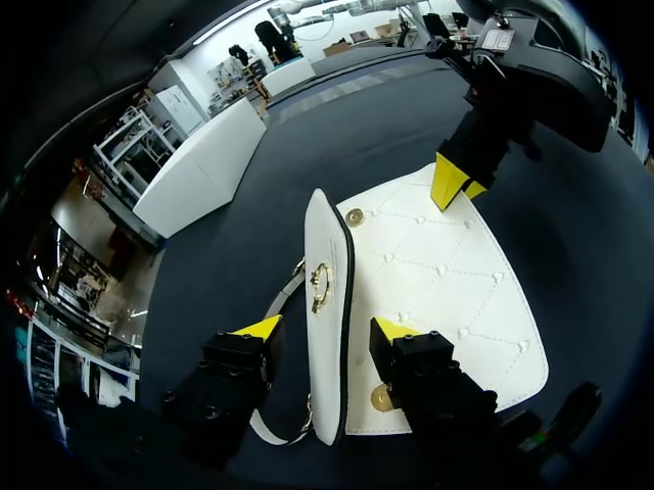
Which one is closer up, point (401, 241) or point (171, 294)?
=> point (401, 241)
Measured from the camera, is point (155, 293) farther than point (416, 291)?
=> yes
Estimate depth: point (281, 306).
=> 9.1 inches
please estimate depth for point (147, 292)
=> 89.3 inches
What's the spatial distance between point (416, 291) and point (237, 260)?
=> 10.4 inches
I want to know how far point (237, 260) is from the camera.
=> 12.2 inches
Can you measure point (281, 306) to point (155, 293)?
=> 15.6 inches
